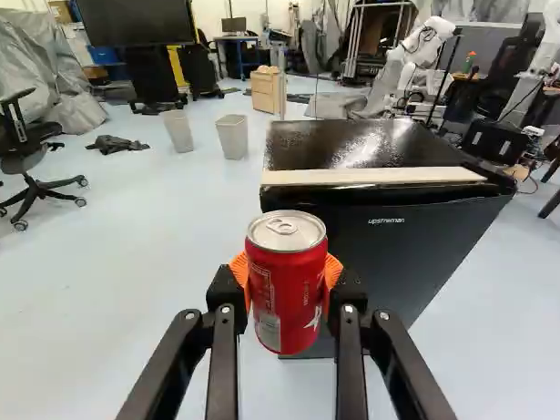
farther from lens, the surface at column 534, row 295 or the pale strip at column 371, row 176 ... surface at column 534, row 295
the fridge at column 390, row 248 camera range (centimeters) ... 46.0
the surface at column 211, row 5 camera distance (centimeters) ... 565.6
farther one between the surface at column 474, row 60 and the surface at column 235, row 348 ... surface at column 474, row 60
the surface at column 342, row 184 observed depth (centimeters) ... 41.1
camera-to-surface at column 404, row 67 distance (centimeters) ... 212.2
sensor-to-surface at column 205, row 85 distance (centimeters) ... 455.0
